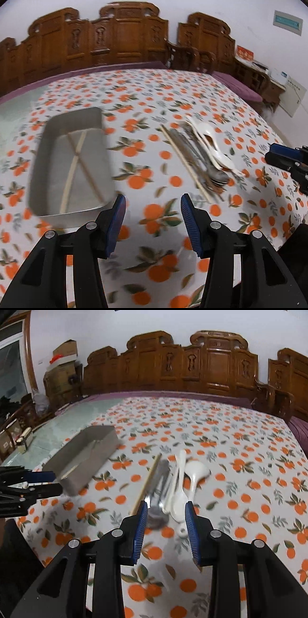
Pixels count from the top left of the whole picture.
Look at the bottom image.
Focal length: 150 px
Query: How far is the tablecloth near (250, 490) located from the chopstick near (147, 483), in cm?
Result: About 20.2 cm
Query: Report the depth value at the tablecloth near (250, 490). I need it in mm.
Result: About 232 mm
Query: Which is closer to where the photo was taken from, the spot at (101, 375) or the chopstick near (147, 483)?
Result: The chopstick near (147, 483)
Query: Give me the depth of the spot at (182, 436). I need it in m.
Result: About 0.396 m
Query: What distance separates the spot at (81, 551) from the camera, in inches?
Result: About 2.5 in
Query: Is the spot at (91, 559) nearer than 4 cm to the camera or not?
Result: Nope
